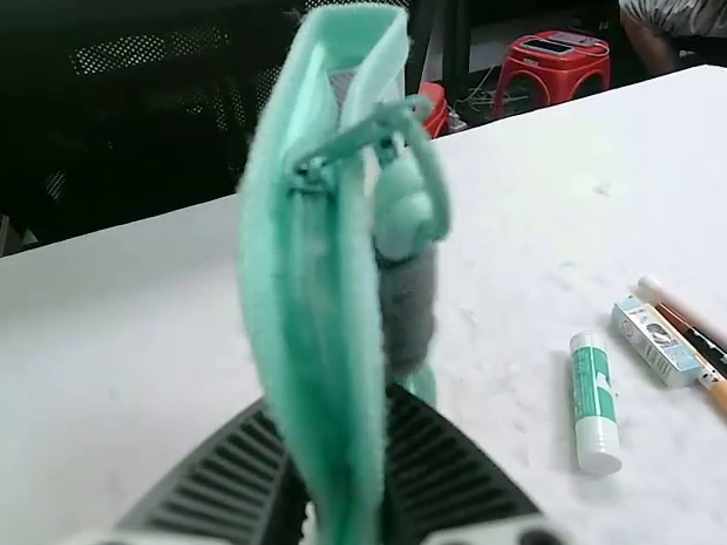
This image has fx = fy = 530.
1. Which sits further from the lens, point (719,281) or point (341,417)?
I think point (719,281).
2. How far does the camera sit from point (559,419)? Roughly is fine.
Estimated at 287 mm.
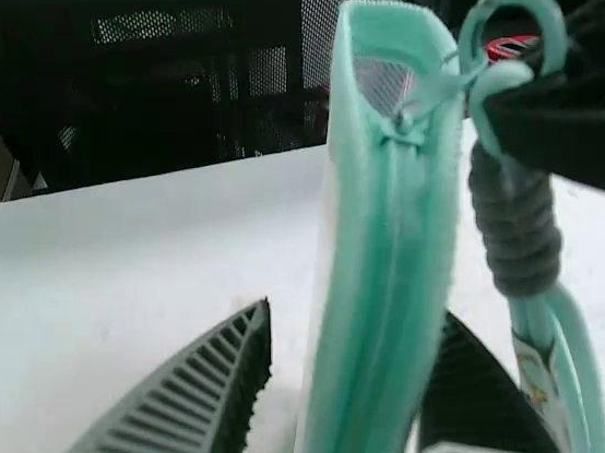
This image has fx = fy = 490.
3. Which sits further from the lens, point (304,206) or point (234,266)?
I think point (304,206).
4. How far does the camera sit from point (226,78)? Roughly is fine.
Estimated at 523 mm.
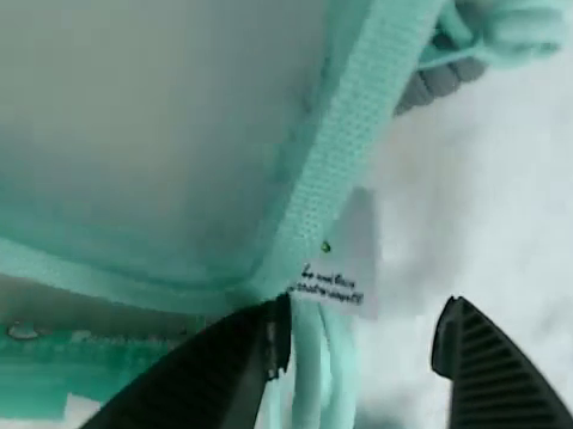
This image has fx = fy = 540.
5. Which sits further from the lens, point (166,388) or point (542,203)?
I think point (542,203).
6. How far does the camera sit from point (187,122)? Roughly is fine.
Estimated at 120 mm.
